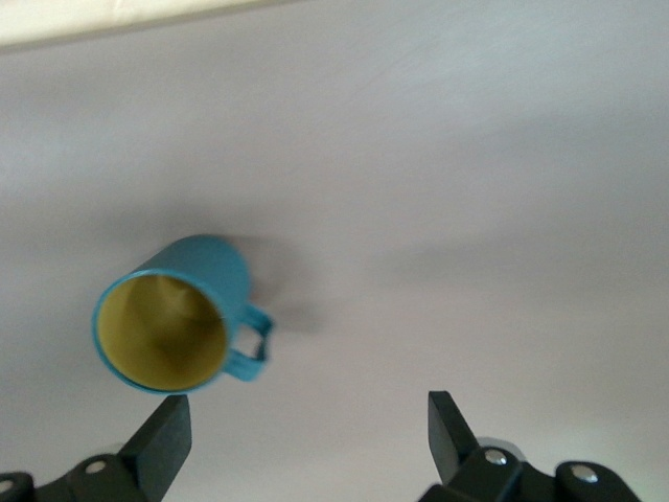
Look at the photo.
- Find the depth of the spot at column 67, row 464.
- The z-distance from the camera to the spot at column 67, row 464 is 35.4 cm.
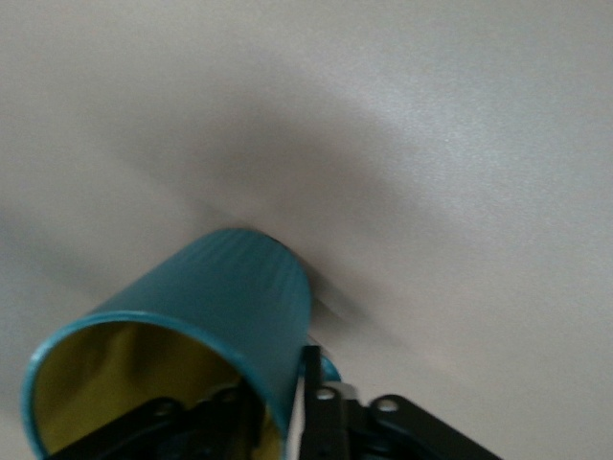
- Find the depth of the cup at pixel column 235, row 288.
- The z-distance from the camera to the cup at pixel column 235, row 288 is 12.7 cm.
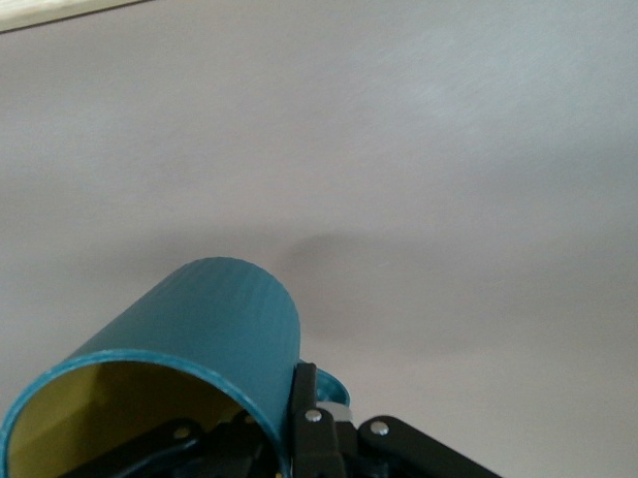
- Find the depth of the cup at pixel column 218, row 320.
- The z-distance from the camera to the cup at pixel column 218, row 320 is 12.6 cm.
